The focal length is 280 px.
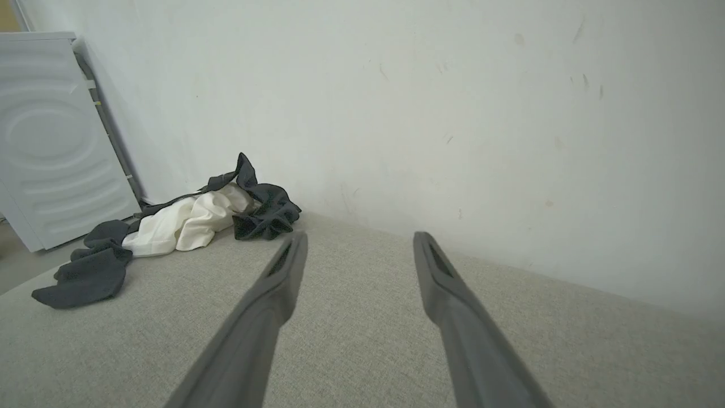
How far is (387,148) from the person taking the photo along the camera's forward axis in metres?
0.51

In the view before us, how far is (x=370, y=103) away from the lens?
1.615 ft

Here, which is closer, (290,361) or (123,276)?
(290,361)

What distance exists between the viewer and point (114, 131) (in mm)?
1419

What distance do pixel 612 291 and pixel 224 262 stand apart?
1.763 feet

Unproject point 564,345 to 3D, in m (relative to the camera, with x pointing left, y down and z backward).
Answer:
(-0.171, 0.119, -0.227)

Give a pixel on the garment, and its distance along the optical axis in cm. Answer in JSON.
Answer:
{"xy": [181, 226], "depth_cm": 40.9}

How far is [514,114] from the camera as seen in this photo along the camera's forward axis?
0.37m

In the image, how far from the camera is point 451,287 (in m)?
0.08

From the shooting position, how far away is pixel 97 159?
4.243 feet

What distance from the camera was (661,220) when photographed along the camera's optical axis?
1.048ft

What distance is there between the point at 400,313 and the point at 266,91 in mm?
576

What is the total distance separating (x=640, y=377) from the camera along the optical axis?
19.7cm

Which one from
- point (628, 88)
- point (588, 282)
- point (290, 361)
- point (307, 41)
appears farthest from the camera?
point (307, 41)

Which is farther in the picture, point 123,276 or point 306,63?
point 306,63

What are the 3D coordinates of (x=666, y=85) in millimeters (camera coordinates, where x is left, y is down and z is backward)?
(-322, -124, -272)

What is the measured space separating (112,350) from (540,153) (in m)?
0.53

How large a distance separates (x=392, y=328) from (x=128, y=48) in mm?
1297
